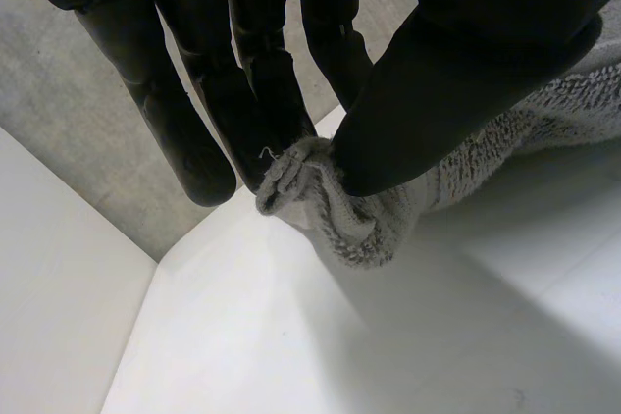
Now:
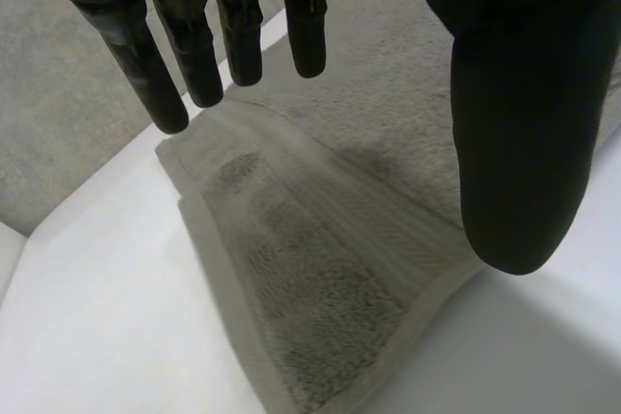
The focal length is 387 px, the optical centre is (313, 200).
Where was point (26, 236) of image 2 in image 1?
[157, 262]
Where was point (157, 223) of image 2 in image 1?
[278, 269]
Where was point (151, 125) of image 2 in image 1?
hidden
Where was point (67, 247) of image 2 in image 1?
[191, 280]
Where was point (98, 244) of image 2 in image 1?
[220, 282]
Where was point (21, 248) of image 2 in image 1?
[151, 274]
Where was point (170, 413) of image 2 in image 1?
out of view
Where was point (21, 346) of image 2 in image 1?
[148, 374]
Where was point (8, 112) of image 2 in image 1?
[154, 152]
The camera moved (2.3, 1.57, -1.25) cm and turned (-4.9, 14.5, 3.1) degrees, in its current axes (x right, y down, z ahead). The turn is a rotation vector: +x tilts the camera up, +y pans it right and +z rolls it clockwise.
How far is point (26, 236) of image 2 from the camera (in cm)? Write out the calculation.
Match in image 1: (157, 262)
Lens distortion: small
With the camera's turn undone = (157, 262) rotated by (4.9, -14.5, -3.1) degrees = (33, 247)
Shift in y = 247 − 236 = 11 px
Pixels from centre = 247 − 200 = 47 px
Depth = (focal length × move down − pixels from centre × move ahead) / shift = (387 × 1.57 − 47 × (-1.25)) / 11 = (607.59 − (-58.75)) / 11 = 666.34 / 11 = 60.6 cm
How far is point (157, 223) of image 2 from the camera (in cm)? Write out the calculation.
Match in image 1: (278, 269)
Lens distortion: small
With the camera's turn undone = (278, 269) rotated by (4.9, -14.5, -3.1) degrees = (179, 243)
Shift in x = 179 − 157 = 22 px
Pixels from centre = 179 − 313 = -134 px
Depth = (focal length × move right − pixels from centre × move ahead) / shift = (387 × 2.3 − (-134) × (-1.25)) / 22 = (890.1 − 167.5) / 22 = 722.6 / 22 = 32.8 cm
